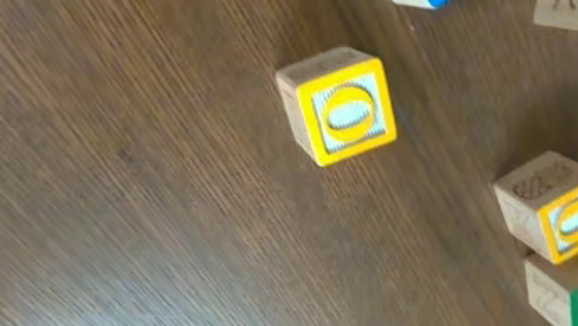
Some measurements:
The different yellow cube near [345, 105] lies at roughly 18.6 centimetres from the camera.
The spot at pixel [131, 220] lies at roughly 21.2 centimetres from the camera.
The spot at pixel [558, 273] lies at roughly 25.3 centimetres from the camera.
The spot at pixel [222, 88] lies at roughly 20.4 centimetres from the camera.
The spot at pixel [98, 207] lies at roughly 20.7 centimetres from the camera.
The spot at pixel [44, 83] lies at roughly 18.7 centimetres from the camera.
